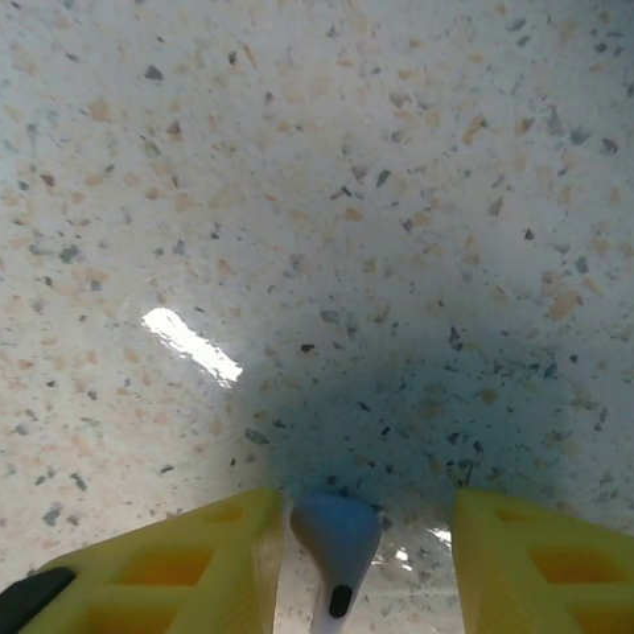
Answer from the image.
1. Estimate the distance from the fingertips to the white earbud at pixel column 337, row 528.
6 millimeters
